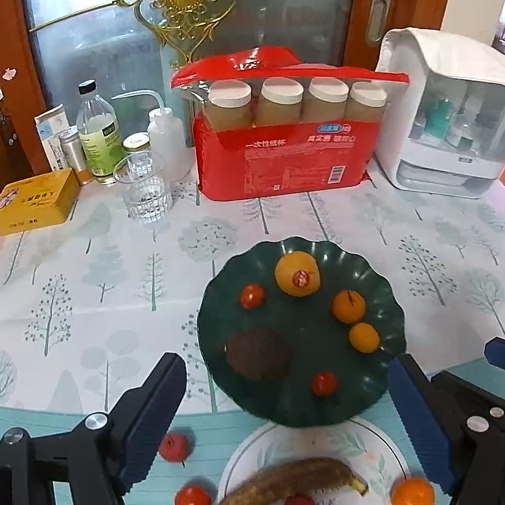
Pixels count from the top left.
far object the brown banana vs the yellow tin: the yellow tin
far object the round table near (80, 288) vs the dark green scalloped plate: the round table
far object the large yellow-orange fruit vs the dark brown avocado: the large yellow-orange fruit
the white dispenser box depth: 17.2 inches
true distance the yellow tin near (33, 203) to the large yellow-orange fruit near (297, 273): 18.6 inches
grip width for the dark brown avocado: 2.6 inches
